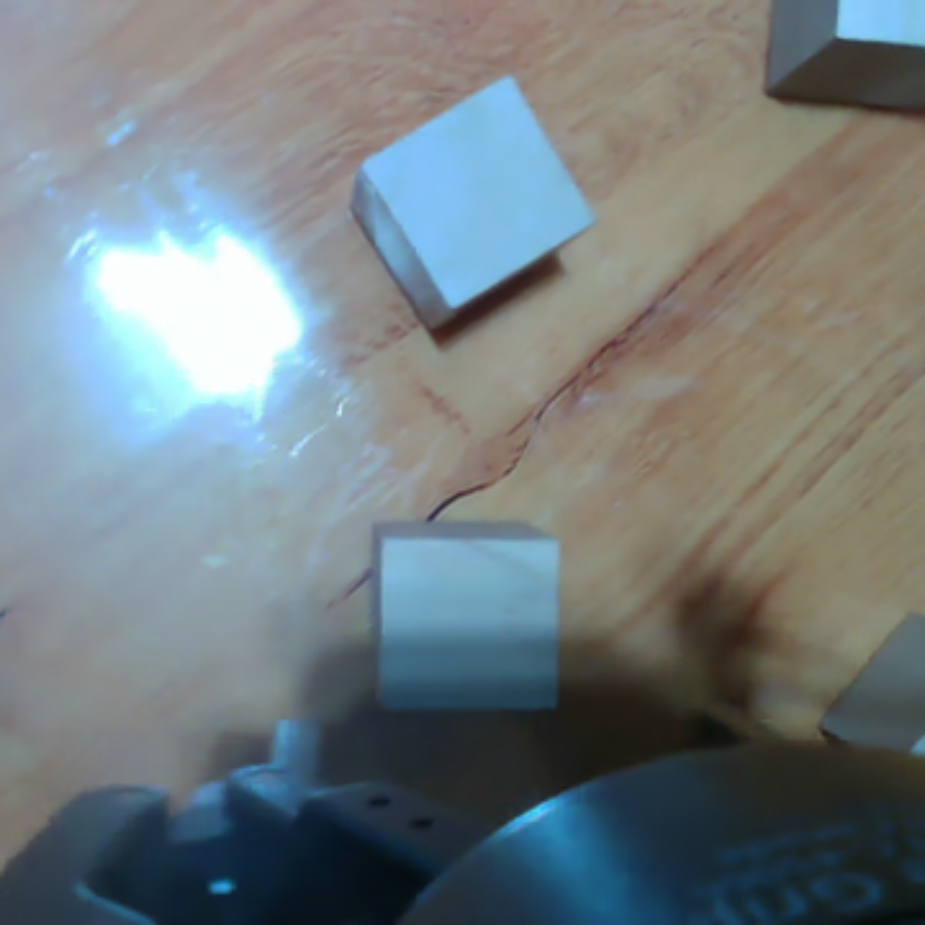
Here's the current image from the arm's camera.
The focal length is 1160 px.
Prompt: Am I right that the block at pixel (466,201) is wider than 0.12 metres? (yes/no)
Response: no

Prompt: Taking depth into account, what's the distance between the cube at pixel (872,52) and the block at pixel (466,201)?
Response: A string stretched from the cube at pixel (872,52) to the block at pixel (466,201) would measure 0.129 metres.

